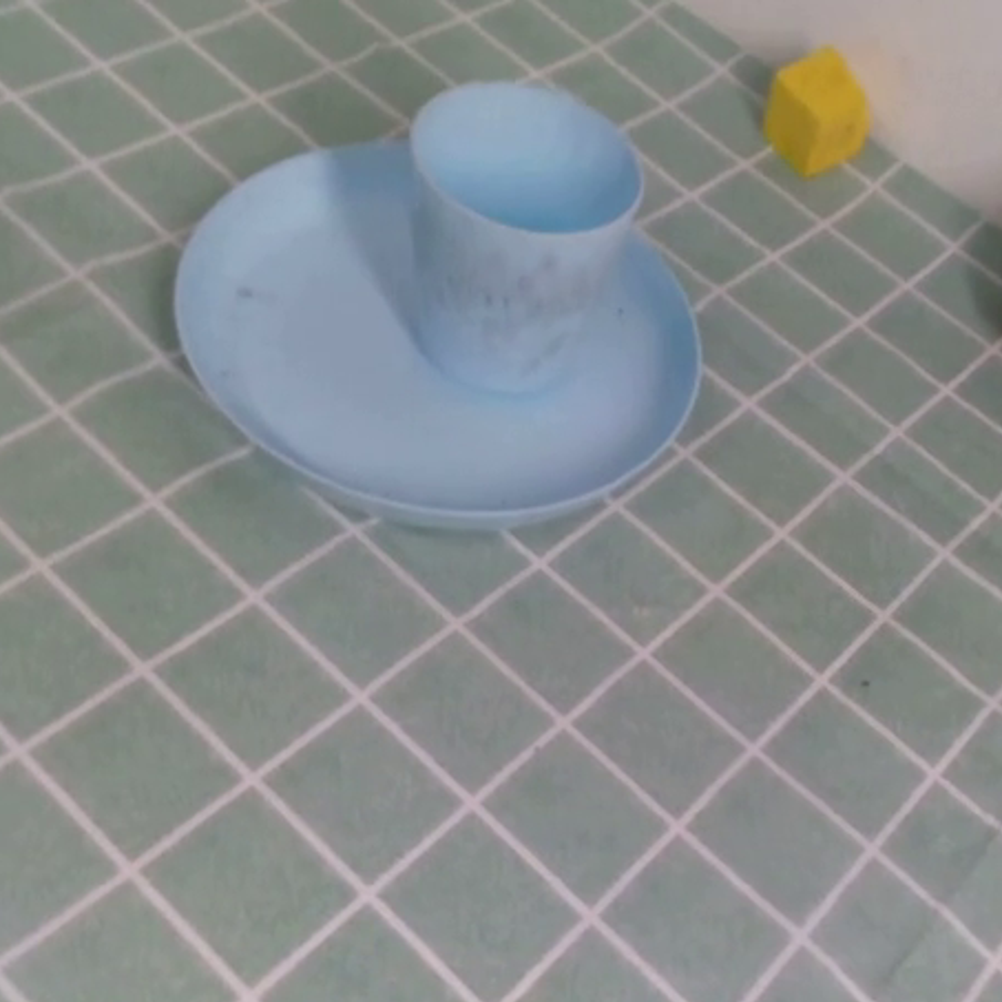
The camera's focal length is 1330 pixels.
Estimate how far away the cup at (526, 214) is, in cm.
45.4
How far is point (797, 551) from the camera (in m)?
0.486
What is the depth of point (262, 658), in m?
0.404
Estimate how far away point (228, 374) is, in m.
0.459
